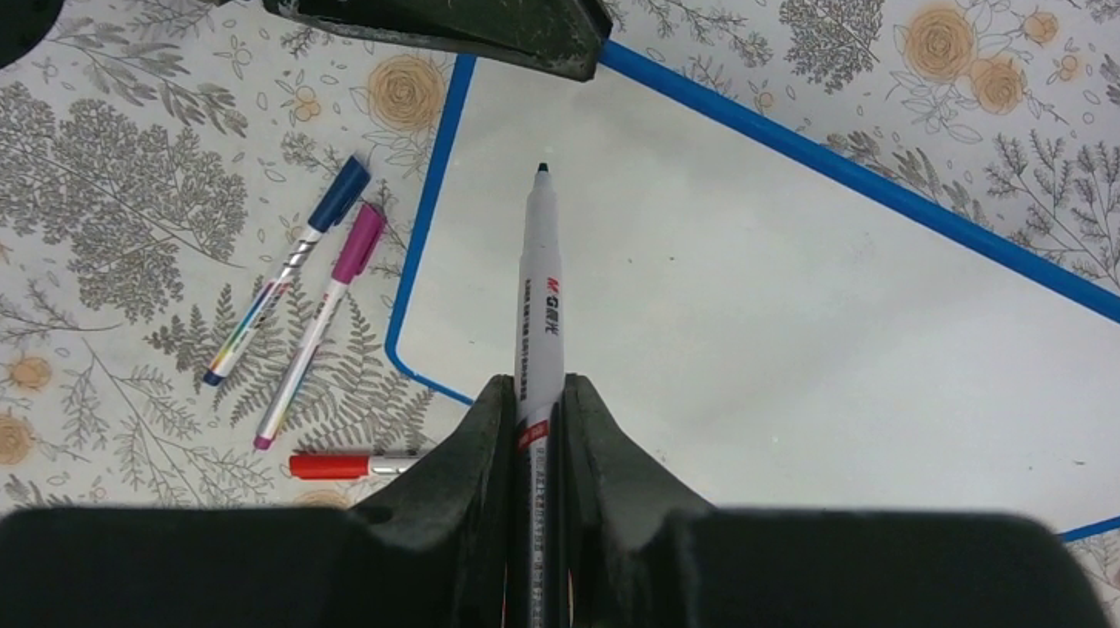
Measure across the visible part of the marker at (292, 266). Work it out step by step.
True span ≈ 13.9 cm
Endpoints: (213, 385), (361, 166)
Span in the image = √((361 − 213)² + (385 − 166)²) = 264 px
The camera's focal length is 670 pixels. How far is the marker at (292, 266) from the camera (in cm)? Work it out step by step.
Depth = focal length × true span ÷ span in the image = 670 × 13.9 ÷ 264 = 35.3 cm
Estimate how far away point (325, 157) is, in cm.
34.8
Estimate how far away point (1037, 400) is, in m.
0.232
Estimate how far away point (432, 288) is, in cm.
28.2
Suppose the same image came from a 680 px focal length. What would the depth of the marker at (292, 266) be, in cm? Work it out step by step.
Depth = focal length × true span ÷ span in the image = 680 × 13.9 ÷ 264 = 35.8 cm
